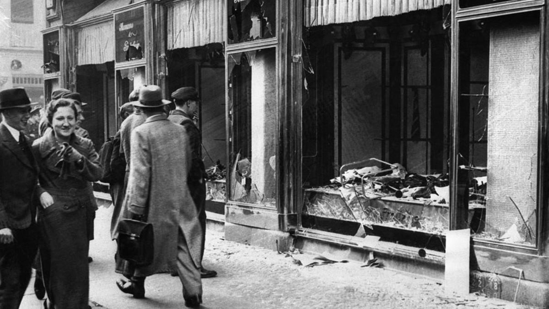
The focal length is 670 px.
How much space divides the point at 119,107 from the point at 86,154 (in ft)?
27.7

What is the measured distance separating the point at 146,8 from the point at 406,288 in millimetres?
7282

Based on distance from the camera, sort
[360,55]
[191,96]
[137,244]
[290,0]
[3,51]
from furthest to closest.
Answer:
[3,51] > [360,55] > [290,0] > [191,96] > [137,244]

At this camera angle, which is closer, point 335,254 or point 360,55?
point 335,254

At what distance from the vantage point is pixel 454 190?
650cm

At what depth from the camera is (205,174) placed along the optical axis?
6930mm

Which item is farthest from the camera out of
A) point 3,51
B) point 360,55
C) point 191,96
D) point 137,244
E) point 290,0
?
point 3,51

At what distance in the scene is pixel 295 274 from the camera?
7273 mm

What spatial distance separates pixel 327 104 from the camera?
9.65 meters

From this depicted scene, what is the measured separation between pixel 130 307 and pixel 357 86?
226 inches

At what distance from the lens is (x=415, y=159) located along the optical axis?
10562 millimetres

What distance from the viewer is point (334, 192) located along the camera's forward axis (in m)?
8.48

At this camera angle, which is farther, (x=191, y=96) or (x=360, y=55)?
(x=360, y=55)

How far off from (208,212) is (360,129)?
2.79m

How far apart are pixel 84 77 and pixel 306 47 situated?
8411 millimetres

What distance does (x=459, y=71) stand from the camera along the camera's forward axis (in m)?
6.43

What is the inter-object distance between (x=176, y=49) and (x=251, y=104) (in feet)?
10.9

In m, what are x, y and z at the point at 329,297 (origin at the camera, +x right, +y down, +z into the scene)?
(0.52, 1.34, 6.29)

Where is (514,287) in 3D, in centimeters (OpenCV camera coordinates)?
(213, 118, 593)

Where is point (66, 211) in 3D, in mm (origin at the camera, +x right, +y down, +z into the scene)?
(-1553, 426, 4980)

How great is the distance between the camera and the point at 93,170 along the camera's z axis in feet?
16.8

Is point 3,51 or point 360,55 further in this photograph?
point 3,51

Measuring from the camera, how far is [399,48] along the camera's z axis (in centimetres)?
1055
